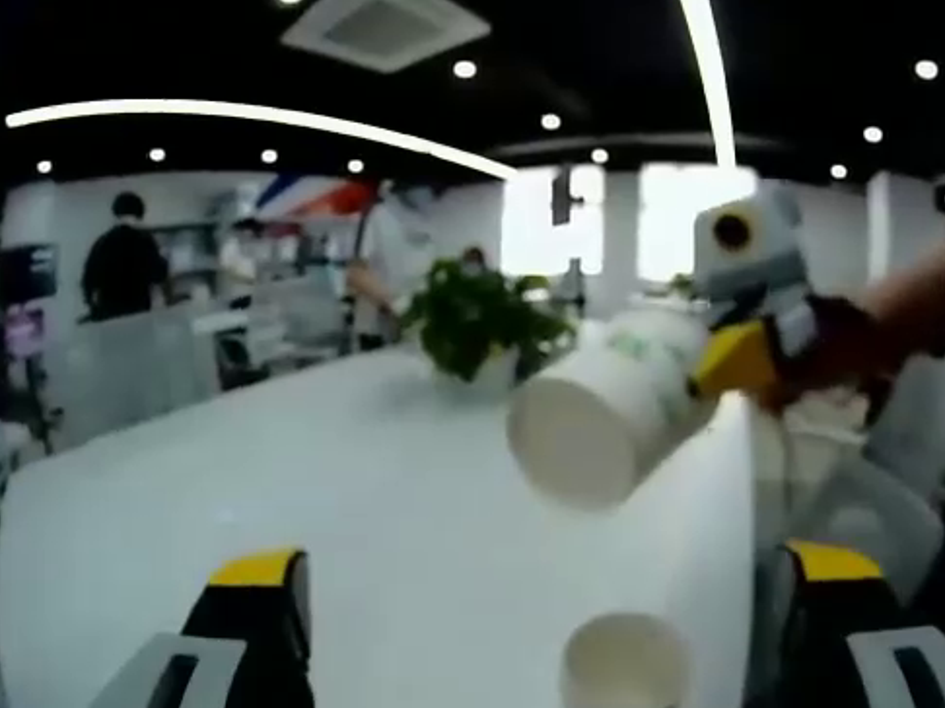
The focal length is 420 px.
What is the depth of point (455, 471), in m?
0.598
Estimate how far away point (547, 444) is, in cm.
14.5
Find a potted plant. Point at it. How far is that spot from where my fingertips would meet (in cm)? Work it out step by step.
Where the fingertips would meet: at (526, 537), depth ~ 12.4 cm
Potted plant: at (479, 325), depth ~ 82.0 cm
Ahead = object depth - fingertip depth = 82.0 - 12.4 = 69.6 cm
Right of the fingertips ~ -10.8 cm
Down from the fingertips ~ -15.5 cm
Distance = sqrt(ahead**2 + right**2 + down**2) = sqrt(69.6**2 + (-10.8)**2 + (-15.5)**2) = 72.1 cm
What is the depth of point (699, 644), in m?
0.287
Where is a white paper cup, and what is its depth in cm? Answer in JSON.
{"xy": [627, 662], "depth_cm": 18.4}
